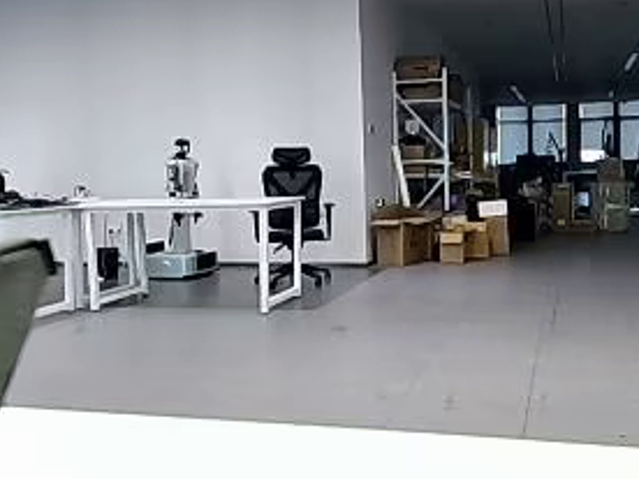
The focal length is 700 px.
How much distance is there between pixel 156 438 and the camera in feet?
1.88

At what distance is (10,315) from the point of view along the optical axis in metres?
0.09

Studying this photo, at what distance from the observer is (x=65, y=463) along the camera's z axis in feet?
1.75

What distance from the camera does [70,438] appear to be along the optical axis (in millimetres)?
590
